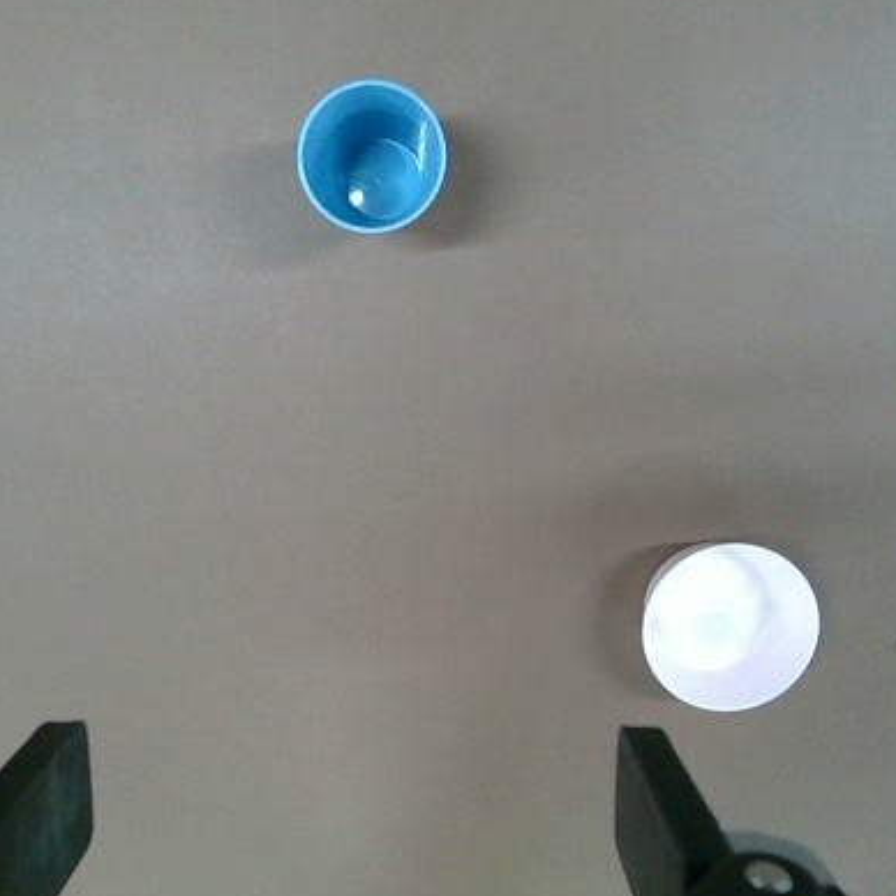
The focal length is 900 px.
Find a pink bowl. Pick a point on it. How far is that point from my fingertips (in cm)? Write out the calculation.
Where the fingertips would meet: pixel (352, 780), depth ≈ 16.4 cm
Pink bowl: pixel (728, 626), depth ≈ 63.1 cm
Forward = object depth - fingertip depth = 63.1 - 16.4 = 46.7 cm
Right of the fingertips ≈ 23.6 cm
Down from the fingertips ≈ 6.9 cm
Straight-line distance = √(forward² + right² + down²) = √(46.7² + 23.6² + 6.9²) = 52.8 cm
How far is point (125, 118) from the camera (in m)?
0.59
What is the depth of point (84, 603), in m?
0.65
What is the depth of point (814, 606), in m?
0.61
